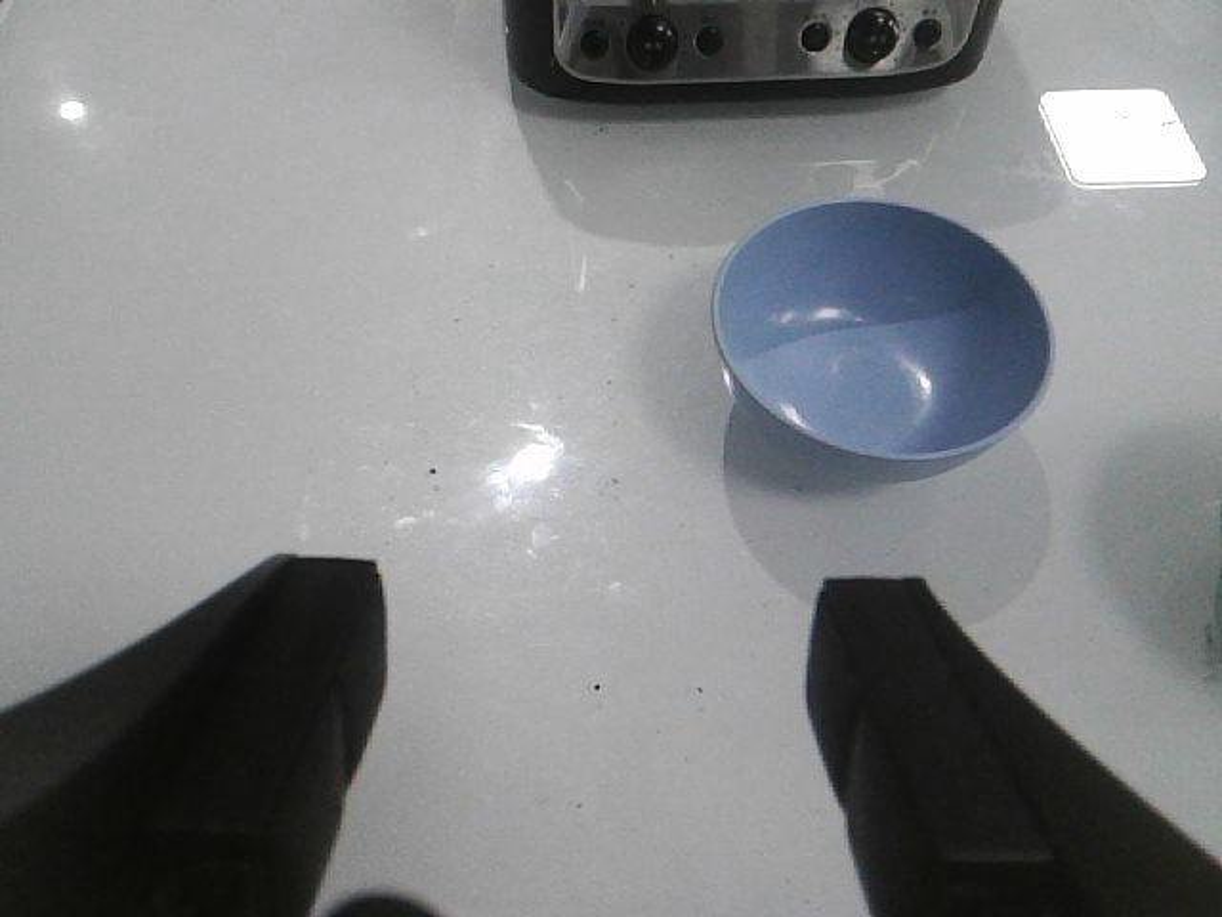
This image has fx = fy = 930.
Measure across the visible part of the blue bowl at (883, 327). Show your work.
Actual span ≈ 13.3 cm
Opposite edges: (713, 297), (1048, 364)
Apparent span = sqrt((1048 - 713)^2 + (364 - 297)^2) = 342 px
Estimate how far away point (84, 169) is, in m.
0.505
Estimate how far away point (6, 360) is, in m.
0.434
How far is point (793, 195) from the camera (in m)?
0.493
